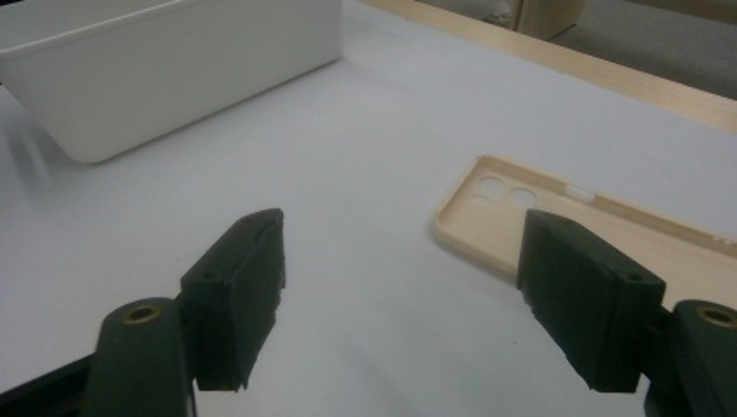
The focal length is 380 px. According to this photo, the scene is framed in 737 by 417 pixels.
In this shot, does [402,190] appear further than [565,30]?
No

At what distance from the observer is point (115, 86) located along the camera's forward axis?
10.51 inches

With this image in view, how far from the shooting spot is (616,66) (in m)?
0.40

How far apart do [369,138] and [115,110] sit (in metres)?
0.19

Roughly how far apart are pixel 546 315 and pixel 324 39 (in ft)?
1.11

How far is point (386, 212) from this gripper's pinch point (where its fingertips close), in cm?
13.2

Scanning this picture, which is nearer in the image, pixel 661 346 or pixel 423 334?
pixel 661 346

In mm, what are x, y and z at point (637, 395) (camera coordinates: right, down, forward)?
(117, 81, 163)

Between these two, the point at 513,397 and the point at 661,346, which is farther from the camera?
the point at 513,397

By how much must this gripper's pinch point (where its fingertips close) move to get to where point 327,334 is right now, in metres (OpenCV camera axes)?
(-0.029, 0.057, 0.079)

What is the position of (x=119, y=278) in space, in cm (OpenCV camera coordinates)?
(-14.6, 4.2, 22.1)

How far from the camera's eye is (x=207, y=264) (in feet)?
0.23

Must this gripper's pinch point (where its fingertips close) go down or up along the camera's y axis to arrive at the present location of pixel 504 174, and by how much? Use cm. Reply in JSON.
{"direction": "up", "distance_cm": 3.0}

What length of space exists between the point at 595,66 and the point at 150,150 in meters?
0.44

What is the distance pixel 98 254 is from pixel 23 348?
0.06 m

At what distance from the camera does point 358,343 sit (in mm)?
187

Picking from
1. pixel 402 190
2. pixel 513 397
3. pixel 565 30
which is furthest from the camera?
pixel 565 30

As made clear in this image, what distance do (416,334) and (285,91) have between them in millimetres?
258

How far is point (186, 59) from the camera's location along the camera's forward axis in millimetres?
289

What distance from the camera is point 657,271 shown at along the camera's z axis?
7.92 inches

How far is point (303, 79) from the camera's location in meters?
0.37

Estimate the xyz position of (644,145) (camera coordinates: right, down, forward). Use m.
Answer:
(0.204, -0.047, 0.277)

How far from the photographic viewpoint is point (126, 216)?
0.25 meters

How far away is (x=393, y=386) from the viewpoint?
172 mm

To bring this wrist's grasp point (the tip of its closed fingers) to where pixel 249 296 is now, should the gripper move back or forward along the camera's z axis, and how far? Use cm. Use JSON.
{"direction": "back", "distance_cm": 3.8}

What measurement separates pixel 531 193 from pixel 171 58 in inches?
10.87

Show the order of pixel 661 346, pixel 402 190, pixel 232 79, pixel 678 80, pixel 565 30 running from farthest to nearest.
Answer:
pixel 565 30 > pixel 678 80 > pixel 232 79 > pixel 402 190 > pixel 661 346
